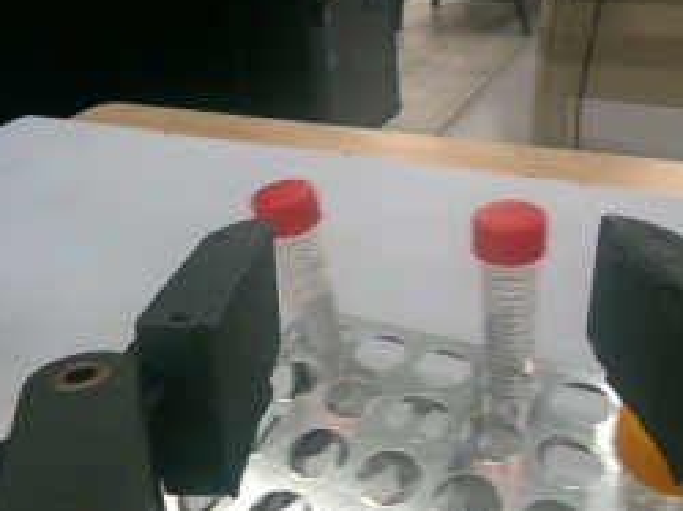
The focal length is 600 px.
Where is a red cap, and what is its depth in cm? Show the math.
Location: (506, 219)
Edge pixels: (476, 232), (545, 232)
Size in the image = 545 - 476 = 69 px
Physical size ~ 1.8 cm
Depth = focal length * physical size / size in the image = 600 * 1.8 / 69 = 15.7 cm
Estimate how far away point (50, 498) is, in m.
0.052
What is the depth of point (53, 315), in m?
0.362
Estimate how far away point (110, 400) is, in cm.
6.5
